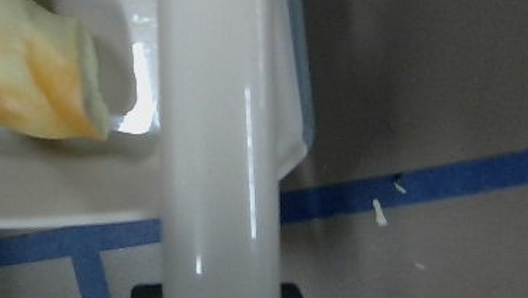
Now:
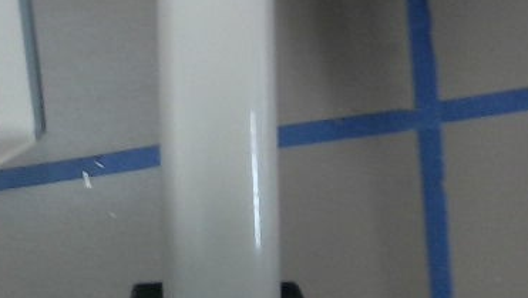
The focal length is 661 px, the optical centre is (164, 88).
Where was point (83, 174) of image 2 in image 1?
[374, 204]
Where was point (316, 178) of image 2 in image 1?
out of view
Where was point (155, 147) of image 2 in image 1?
[499, 157]
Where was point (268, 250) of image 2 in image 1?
moved
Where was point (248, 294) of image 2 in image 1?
moved
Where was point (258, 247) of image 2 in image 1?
moved
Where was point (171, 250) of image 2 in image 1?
moved
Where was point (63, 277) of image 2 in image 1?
out of view
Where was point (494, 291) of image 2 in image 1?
out of view
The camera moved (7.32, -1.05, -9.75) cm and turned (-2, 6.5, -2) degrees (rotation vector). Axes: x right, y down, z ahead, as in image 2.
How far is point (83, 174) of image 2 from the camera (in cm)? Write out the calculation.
In image 1: (374, 204)
Lens distortion: small
Without the rotation = (374, 204) rotated by (2, -6.5, 2) degrees = (289, 183)
Disparity in x = 289 - 83 = 206 px
Pixels from centre = 289 - 164 = 125 px
Depth = (focal length * move right - pixels from centre * move ahead) / disparity = (661 * 7.32 - 125 * (-9.75)) / 206 = (4838.52 - (-1218.75)) / 206 = 6057.27 / 206 = 29.4 cm
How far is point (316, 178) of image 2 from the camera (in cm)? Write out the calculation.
In image 1: out of view, so can't triangulate
Depth by eye: about 28.4 cm
